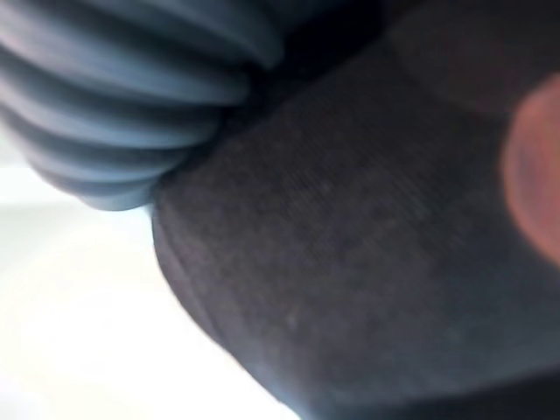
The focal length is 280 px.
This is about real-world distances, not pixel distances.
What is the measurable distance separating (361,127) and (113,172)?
0.07 metres

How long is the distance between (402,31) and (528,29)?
0.03 metres

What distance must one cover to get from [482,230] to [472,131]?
0.091ft

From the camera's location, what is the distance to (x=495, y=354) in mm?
83

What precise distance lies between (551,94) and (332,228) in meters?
0.07

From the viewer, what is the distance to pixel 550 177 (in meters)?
0.07

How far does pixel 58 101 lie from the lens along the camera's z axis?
0.209ft

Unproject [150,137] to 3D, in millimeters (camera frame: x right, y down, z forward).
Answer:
(-30, -22, 71)

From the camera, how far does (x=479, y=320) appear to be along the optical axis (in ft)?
0.27

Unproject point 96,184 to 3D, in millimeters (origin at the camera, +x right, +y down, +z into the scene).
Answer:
(-51, -12, 82)

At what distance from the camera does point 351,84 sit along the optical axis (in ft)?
0.28

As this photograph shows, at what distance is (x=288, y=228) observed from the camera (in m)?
0.08

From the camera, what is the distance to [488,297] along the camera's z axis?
0.264 ft

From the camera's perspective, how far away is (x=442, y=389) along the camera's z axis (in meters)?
0.09

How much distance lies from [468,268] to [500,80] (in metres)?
0.05

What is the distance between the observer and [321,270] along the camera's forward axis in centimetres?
9.2

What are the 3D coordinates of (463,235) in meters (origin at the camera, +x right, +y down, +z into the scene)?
(0.056, 0.004, 0.079)

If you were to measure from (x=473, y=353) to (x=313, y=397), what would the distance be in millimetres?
56

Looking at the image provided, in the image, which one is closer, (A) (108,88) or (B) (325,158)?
(A) (108,88)
